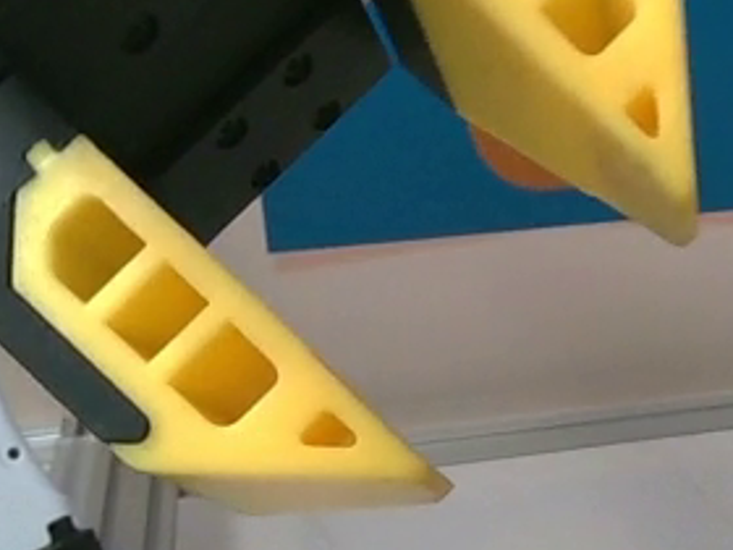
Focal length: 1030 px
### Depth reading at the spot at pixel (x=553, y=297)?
It's roughly 79.5 centimeters from the lens.

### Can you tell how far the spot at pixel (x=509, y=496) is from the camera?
About 69.2 centimeters from the camera.

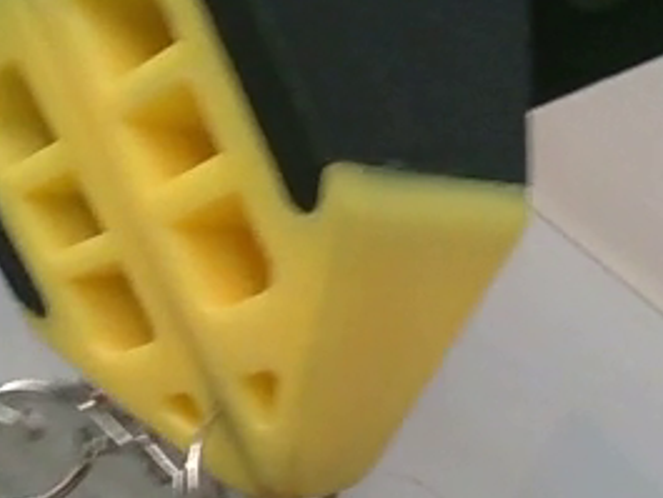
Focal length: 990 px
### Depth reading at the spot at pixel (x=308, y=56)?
It's roughly 8.5 centimeters from the lens.

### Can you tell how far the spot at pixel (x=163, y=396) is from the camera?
About 10.4 centimeters from the camera.

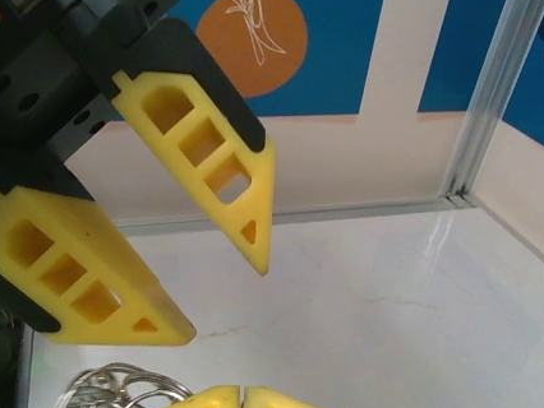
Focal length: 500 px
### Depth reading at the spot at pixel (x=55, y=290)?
It's roughly 12.3 centimeters from the lens.

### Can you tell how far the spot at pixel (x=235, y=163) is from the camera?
About 12.9 centimeters from the camera.

